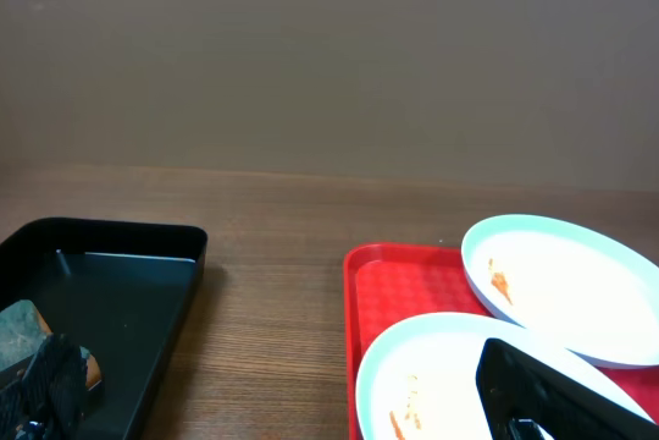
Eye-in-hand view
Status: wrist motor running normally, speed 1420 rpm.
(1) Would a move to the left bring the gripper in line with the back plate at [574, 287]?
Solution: No.
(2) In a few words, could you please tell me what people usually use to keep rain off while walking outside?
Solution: An umbrella
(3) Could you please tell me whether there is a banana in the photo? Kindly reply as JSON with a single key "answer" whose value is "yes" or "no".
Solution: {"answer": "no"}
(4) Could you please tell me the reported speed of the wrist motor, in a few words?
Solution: 1420 rpm
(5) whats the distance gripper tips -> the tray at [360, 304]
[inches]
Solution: 10.8 inches.
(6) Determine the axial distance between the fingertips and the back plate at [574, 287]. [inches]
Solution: 9.5 inches.
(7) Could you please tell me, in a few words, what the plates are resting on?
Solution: On a red tray
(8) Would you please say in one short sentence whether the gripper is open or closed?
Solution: The gripper is open.
